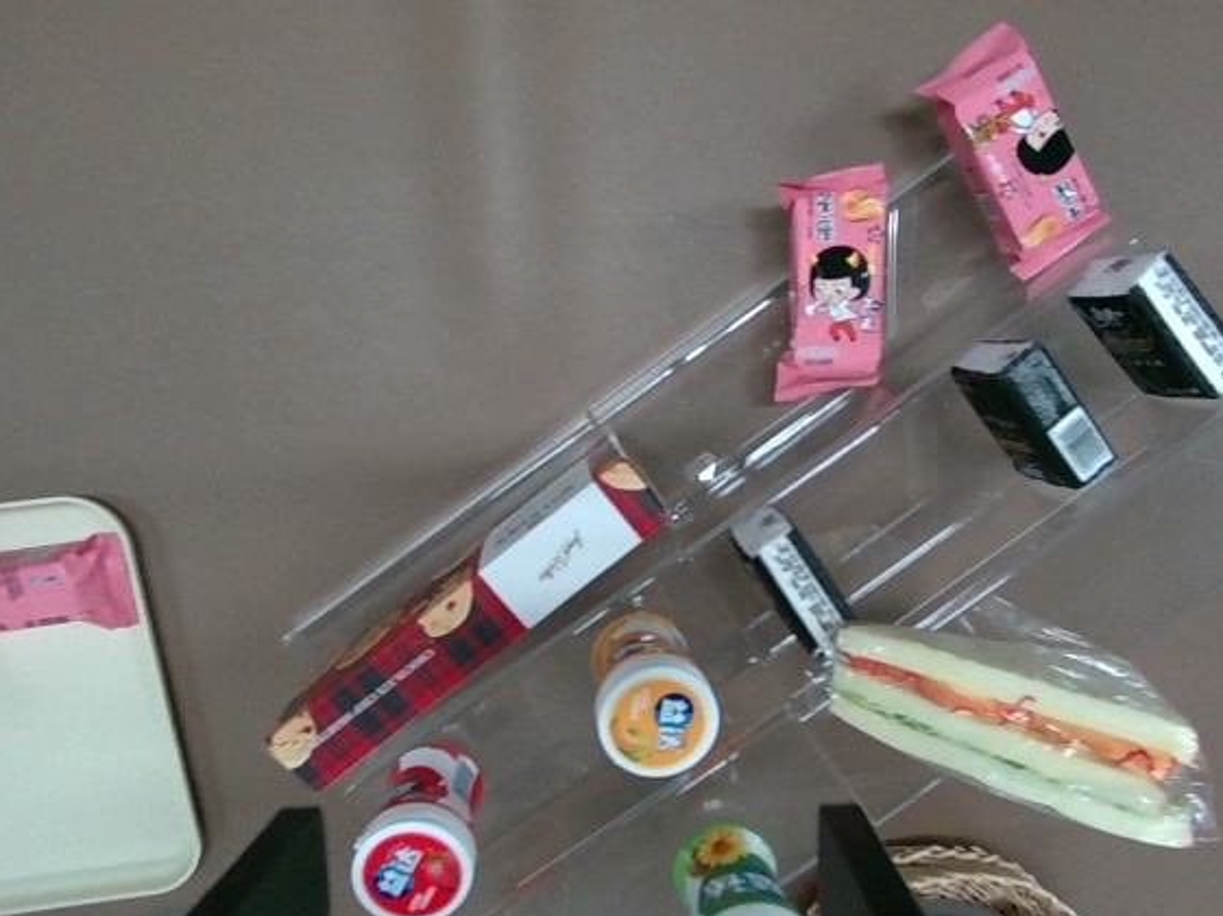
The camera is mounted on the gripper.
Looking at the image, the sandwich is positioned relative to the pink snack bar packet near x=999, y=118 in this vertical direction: down.
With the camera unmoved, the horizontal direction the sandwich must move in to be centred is left.
